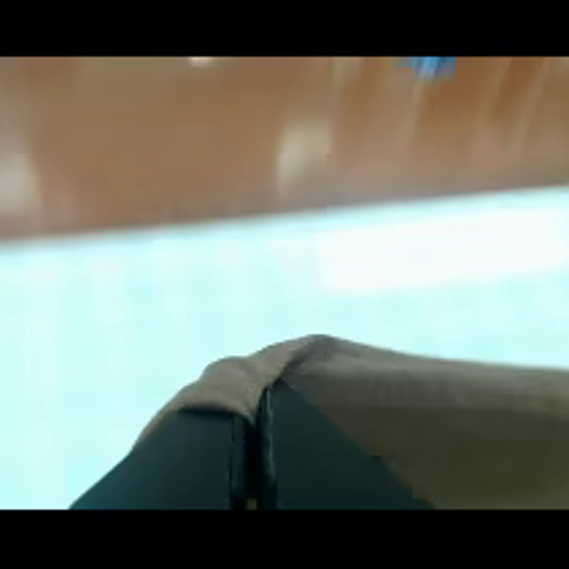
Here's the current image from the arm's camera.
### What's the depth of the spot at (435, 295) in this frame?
79.9 cm.

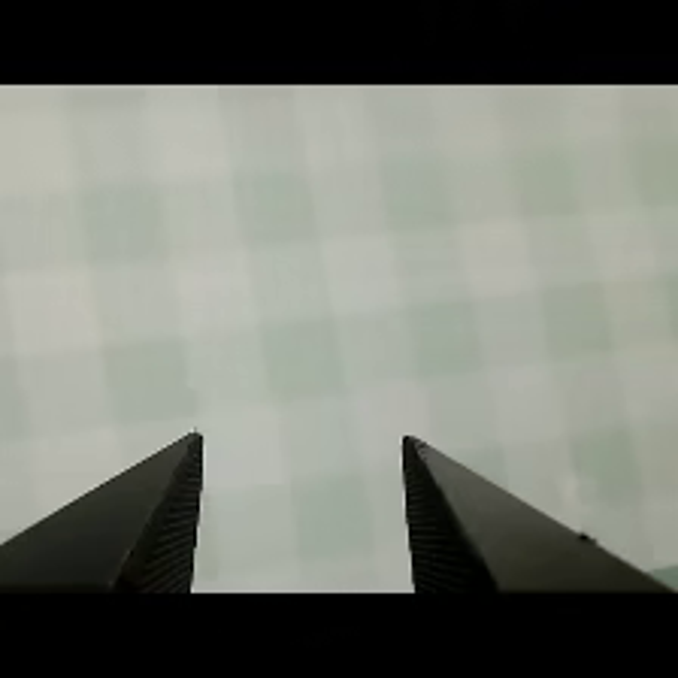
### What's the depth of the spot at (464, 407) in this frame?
38.2 cm.

